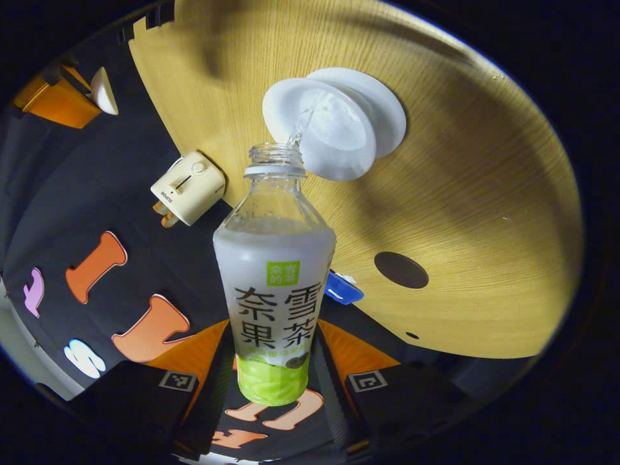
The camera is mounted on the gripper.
Q: distance camera the spot at pixel [220, 336]
A. 0.046 m
B. 0.021 m
C. 0.101 m
D. 0.221 m
A: C. 0.101 m
Q: distance camera the dark round coaster at [401, 270]
A. 0.469 m
B. 0.685 m
C. 0.320 m
A: C. 0.320 m
Q: distance camera the spot at pixel [355, 228]
A. 0.462 m
B. 0.211 m
C. 0.313 m
D. 0.683 m
A: C. 0.313 m
Q: distance camera the spot at pixel [248, 139]
A. 0.285 m
B. 0.610 m
A: A. 0.285 m
Q: distance camera the spot at pixel [112, 321]
A. 0.200 m
B. 0.118 m
C. 0.341 m
D. 0.069 m
A: C. 0.341 m
